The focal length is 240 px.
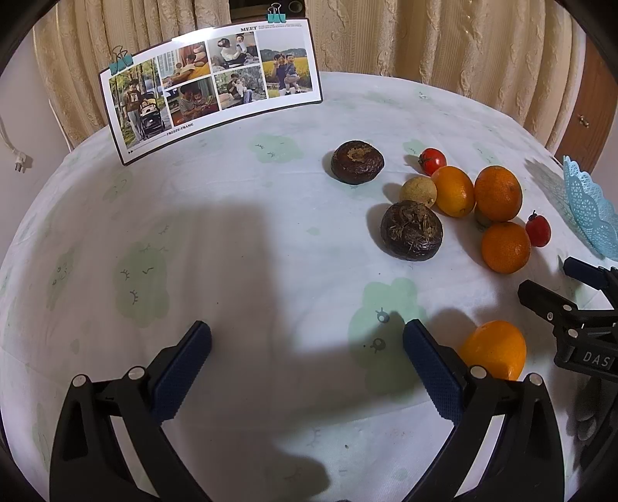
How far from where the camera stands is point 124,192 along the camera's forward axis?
0.616 feet

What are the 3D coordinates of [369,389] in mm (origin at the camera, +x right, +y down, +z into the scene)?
(29, 63, 95)

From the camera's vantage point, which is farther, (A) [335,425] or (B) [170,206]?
(B) [170,206]

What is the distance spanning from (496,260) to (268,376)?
15.2 cm

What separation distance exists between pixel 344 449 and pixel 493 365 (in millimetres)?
76

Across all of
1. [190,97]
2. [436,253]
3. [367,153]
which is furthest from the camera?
[190,97]

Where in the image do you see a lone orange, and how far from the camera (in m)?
[494,350], 0.073 m

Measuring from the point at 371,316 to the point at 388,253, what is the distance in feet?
0.140

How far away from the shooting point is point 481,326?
0.090 m

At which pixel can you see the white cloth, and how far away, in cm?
(232, 232), 15.1 cm

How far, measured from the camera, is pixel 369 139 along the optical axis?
224 millimetres

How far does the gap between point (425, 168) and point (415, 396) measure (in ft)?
0.593

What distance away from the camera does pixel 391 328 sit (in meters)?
0.112

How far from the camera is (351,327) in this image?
0.373 feet

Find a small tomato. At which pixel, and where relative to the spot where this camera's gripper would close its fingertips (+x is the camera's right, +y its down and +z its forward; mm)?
[433, 160], offset (112, -118, 46)

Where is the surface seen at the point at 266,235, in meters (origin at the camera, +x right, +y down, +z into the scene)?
(-0.026, -0.012, 0.148)

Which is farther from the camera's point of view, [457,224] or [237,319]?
[457,224]

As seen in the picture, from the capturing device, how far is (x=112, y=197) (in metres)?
0.186

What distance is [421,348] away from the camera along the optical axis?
0.287ft

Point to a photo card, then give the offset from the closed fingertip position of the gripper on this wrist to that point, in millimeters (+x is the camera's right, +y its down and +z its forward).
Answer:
[211, 89], offset (-119, -241, 95)

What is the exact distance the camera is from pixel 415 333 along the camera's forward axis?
0.311ft
